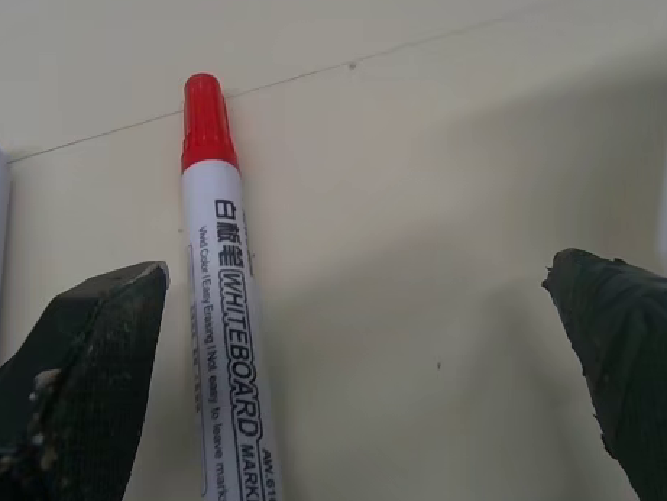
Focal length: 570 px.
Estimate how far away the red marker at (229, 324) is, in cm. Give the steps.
Real size ≈ 1.3 cm
Edges: (192, 327), (258, 323)
Apparent size = √((258 − 192)² + (327 − 323)²) = 66 px
Depth = focal length × real size / apparent size = 570 × 1.3 / 66 = 11.2 cm
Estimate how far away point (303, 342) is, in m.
0.122
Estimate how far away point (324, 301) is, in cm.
12.7
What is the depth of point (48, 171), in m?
0.152
